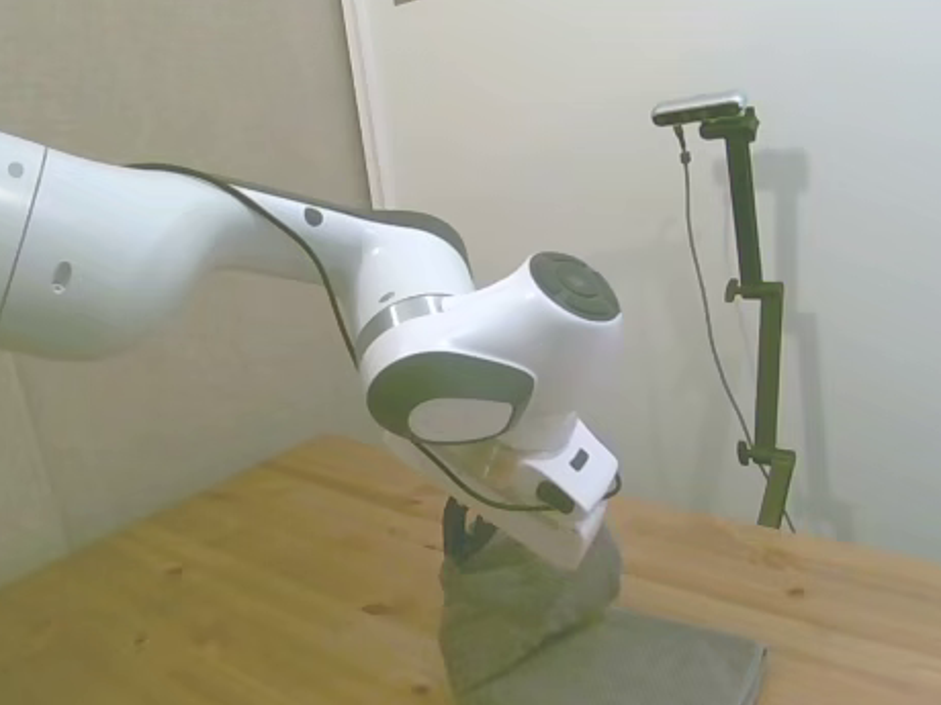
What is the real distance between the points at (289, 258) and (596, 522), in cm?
31.0
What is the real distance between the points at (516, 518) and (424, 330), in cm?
22.9
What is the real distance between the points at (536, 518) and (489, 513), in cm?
4.6
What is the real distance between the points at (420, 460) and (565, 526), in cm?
13.7
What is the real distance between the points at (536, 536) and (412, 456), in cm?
12.5
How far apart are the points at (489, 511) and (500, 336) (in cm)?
22.2
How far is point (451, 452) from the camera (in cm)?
66.9
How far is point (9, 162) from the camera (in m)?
0.384
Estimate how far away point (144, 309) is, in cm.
41.3
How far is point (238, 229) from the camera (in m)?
0.508
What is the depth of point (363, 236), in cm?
56.7
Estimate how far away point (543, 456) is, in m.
0.596
